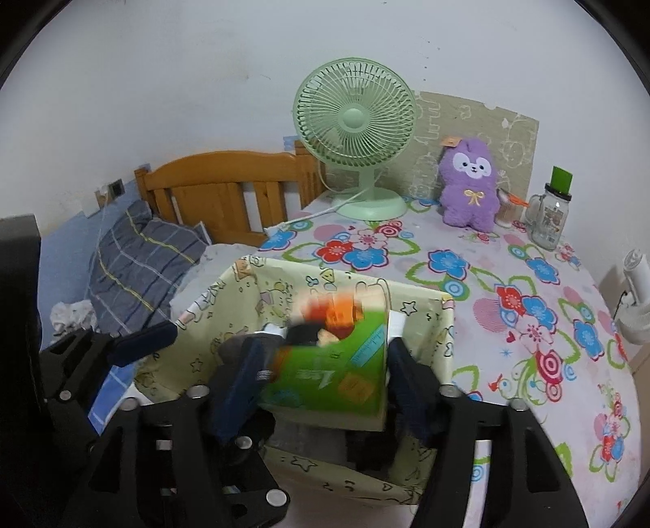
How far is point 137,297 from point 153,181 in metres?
0.575

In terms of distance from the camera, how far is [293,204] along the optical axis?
0.744m

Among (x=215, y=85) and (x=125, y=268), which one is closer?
(x=215, y=85)

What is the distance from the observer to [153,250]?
29.31 inches

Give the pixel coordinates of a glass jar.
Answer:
(552, 219)

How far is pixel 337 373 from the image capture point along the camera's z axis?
105mm

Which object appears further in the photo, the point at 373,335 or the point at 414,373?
the point at 373,335

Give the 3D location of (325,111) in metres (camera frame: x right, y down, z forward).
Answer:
(0.005, -0.281, 0.355)

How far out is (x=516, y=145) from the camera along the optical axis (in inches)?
15.89

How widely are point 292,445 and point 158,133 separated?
3.771 ft

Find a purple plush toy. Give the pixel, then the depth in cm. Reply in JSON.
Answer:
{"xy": [471, 182], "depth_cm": 42.2}

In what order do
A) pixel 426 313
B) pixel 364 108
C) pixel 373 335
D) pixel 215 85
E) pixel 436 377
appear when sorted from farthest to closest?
pixel 215 85
pixel 364 108
pixel 426 313
pixel 373 335
pixel 436 377

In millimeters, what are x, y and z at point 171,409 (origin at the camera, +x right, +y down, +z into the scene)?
(-54, 47, 68)

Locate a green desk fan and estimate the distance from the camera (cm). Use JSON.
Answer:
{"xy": [357, 133], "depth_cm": 36.2}

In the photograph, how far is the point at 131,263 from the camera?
0.716 metres

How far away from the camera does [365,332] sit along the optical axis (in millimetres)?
116

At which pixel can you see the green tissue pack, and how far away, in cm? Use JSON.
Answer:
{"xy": [336, 366], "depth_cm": 10.7}

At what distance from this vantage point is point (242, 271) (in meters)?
0.228

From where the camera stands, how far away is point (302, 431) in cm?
17.0

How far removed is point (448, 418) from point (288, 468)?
76mm

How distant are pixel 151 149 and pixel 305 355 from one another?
1195 millimetres

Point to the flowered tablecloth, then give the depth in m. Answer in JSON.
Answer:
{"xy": [507, 284], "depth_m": 0.318}
